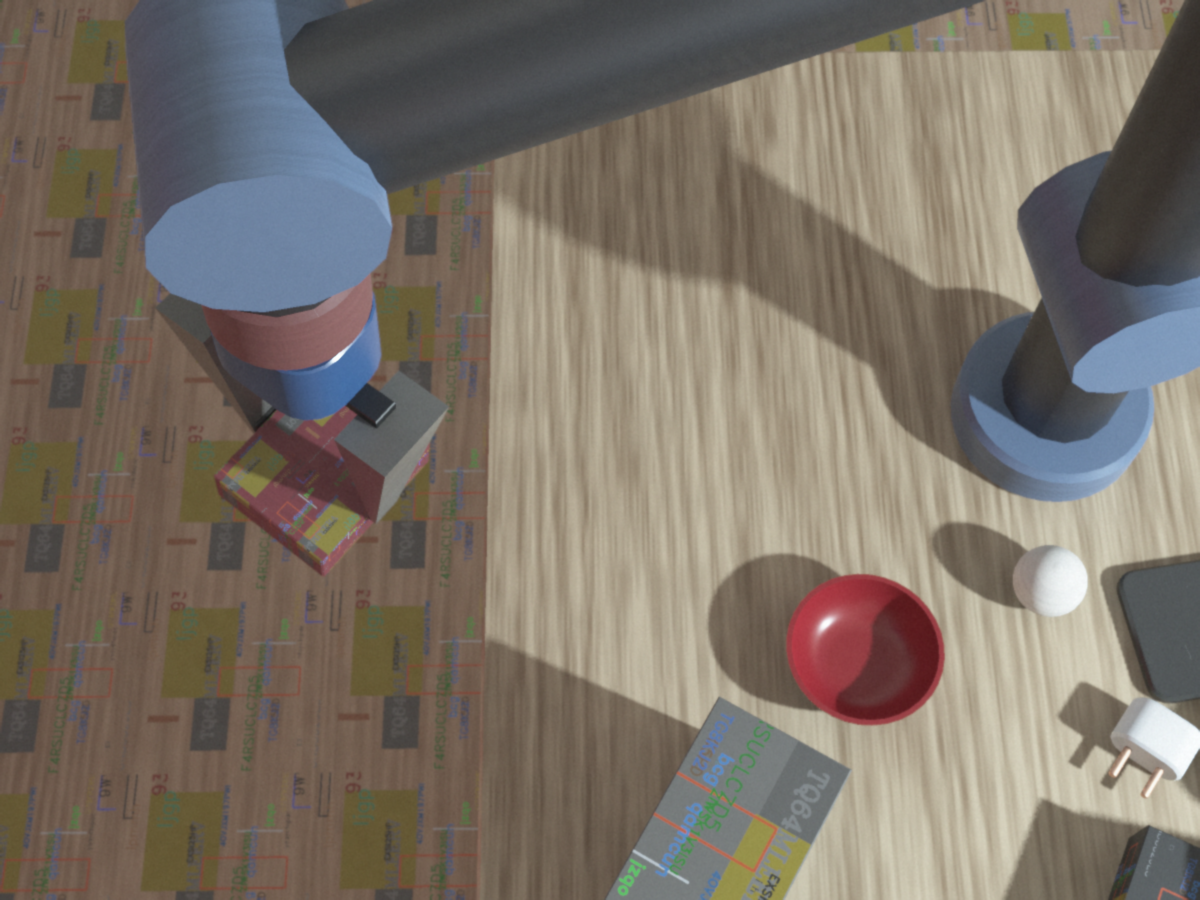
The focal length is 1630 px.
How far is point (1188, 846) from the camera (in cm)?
82.7
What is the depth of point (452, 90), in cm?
54.2
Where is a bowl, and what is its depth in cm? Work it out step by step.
Position in the image: (865, 649)
Endpoints: (786, 650), (944, 650)
Size in pixels = 944 − 786 = 158 px
Real size ≈ 8.5 cm
Distance = focal length × real size ÷ size in pixels = 1630 × 8.5 ÷ 158 = 87.7 cm
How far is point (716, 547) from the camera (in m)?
0.933
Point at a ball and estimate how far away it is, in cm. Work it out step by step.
Position in the image: (1049, 580)
Endpoints: (1013, 581), (1086, 581)
Size in pixels = 1086 − 1013 = 73 px
Real size ≈ 3.9 cm
Distance = focal length × real size ÷ size in pixels = 1630 × 3.9 ÷ 73 = 87.1 cm
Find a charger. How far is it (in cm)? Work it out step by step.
Position in the image: (1154, 741)
Endpoints: (1115, 728), (1184, 771)
Size in pixels = √((1184 − 1115)² + (771 − 728)²) = 81 px
Real size ≈ 4.1 cm
Distance = focal length × real size ÷ size in pixels = 1630 × 4.1 ÷ 81 = 82.5 cm
